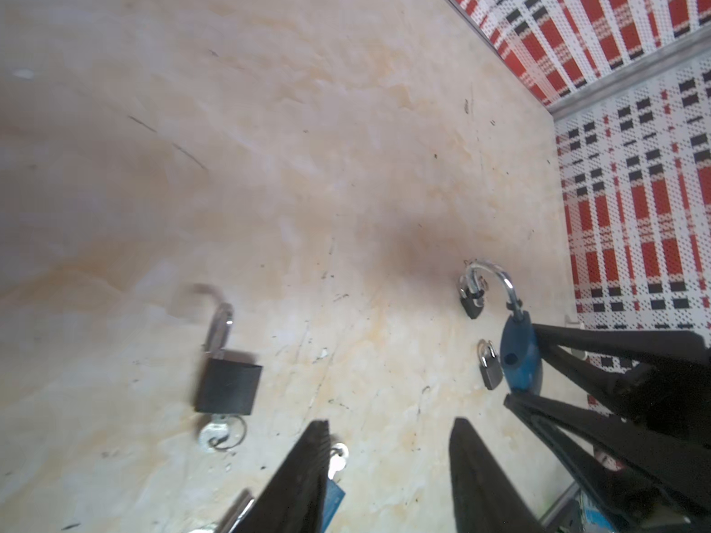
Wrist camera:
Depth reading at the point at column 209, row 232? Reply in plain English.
Roughly 21.2 cm from the viewpoint.
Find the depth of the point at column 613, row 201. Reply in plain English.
It's roughly 61.9 cm from the lens.
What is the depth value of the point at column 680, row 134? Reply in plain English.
Depth: 53.5 cm.
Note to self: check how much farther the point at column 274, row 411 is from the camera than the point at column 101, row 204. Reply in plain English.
My estimate is 3.7 cm.
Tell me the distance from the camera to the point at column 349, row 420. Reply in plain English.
Around 25.3 cm.
